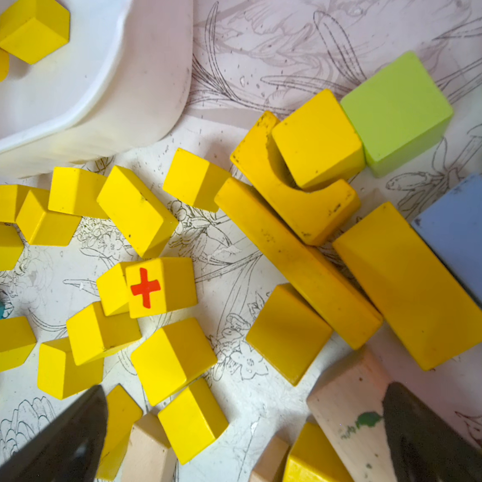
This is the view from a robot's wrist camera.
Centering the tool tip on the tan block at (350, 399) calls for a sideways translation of 1.6 in to the right.
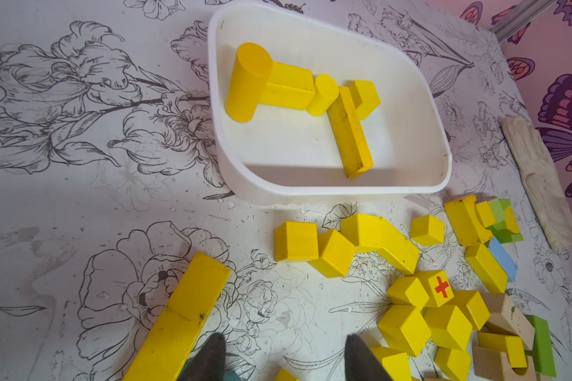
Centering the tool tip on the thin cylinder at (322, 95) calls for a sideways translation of 1.5 in to the right.
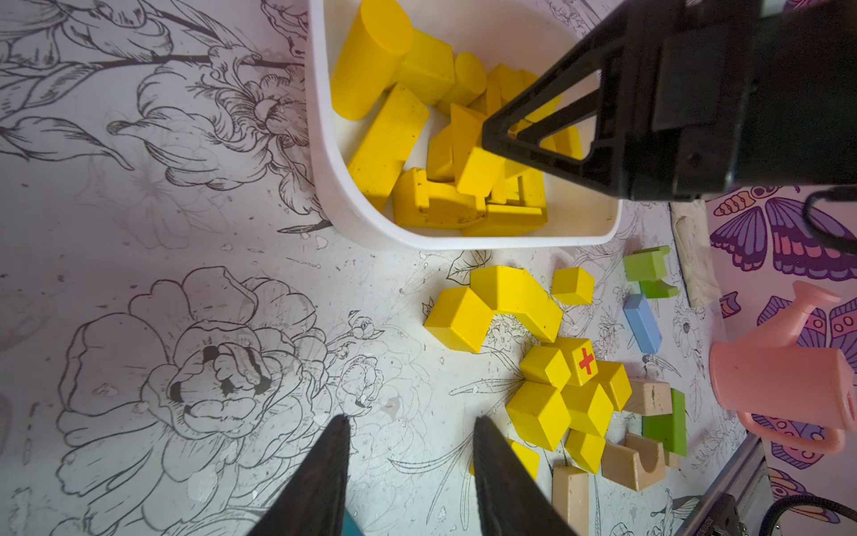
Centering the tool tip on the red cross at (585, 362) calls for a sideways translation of 5.6 in to the right.
